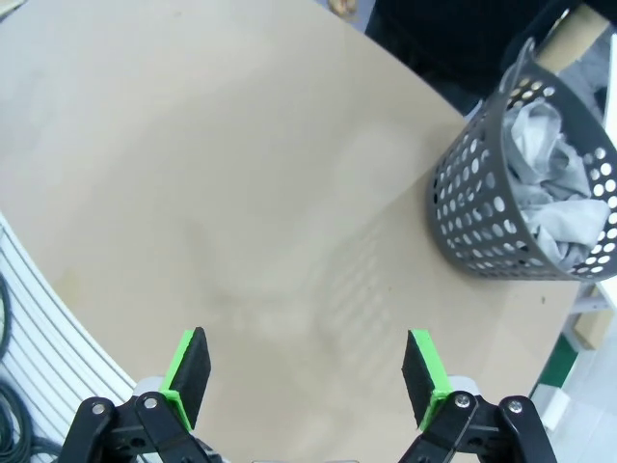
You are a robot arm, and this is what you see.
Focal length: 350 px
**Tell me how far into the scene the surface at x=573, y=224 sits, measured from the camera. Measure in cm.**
The camera is separated from the surface at x=573, y=224 by 29.7 cm.

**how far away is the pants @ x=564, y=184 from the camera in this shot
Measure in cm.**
In this image, the depth of the pants @ x=564, y=184 is roughly 36.0 cm.

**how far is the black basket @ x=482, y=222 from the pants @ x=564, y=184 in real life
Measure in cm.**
A straight line from the pants @ x=564, y=184 to the black basket @ x=482, y=222 would be 17.1 cm long.

